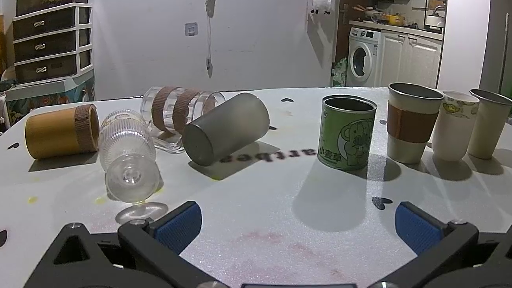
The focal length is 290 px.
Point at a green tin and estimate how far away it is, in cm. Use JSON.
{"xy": [347, 138], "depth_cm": 36.4}
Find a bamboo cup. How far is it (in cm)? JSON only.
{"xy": [61, 132], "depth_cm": 31.9}
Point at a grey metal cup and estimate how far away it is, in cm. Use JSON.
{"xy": [224, 133], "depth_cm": 36.2}
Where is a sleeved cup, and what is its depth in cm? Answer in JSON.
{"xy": [410, 122], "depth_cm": 37.3}
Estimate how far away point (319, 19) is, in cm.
128.0
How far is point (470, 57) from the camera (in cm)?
168.4
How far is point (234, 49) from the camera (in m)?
1.230
